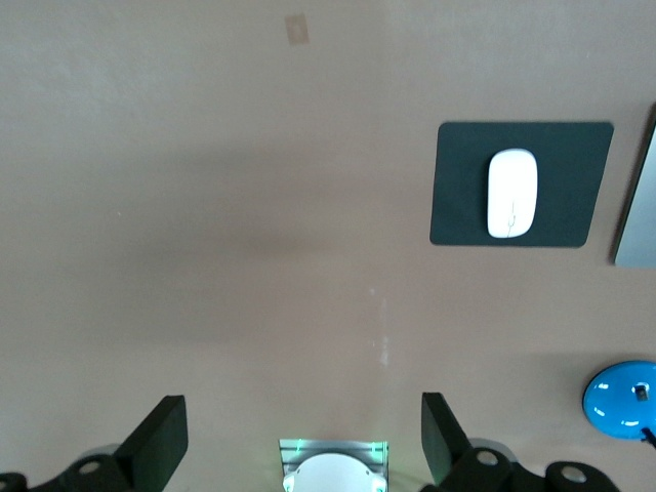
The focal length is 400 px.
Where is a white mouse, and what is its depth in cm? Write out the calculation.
Position in the image: (514, 166)
Opposite edges: (512, 149), (512, 237)
Size in the image = 237 - 149 = 88 px
Actual size ~ 11.0 cm
Depth = focal length * actual size / size in the image = 400 * 11.0 / 88 = 50.0 cm
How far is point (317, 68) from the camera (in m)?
0.47
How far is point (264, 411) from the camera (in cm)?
68.3
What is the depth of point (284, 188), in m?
0.53
